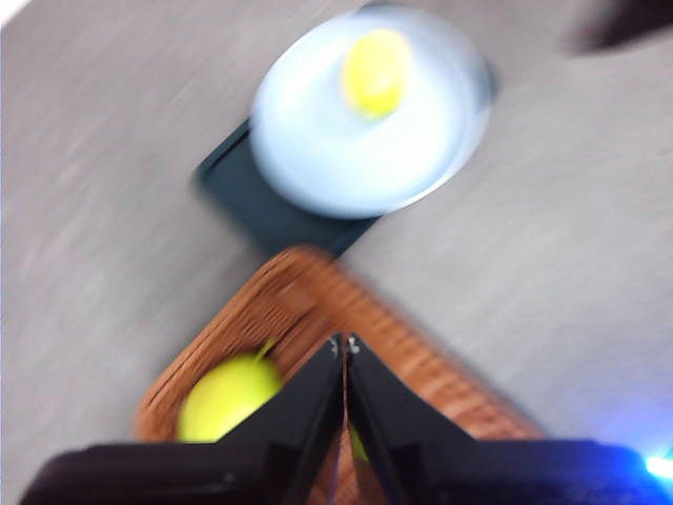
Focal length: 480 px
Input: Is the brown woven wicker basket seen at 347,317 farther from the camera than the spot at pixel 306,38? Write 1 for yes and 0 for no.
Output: 0
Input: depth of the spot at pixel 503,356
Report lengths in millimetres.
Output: Roughly 387 mm.
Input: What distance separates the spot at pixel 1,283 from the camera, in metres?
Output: Depth: 0.497 m.
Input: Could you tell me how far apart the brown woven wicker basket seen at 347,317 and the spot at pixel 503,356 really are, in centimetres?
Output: It comes to 13.0 cm.
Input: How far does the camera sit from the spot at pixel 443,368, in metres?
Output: Approximately 0.333 m.
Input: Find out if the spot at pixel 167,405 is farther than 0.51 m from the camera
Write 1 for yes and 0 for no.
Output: 0
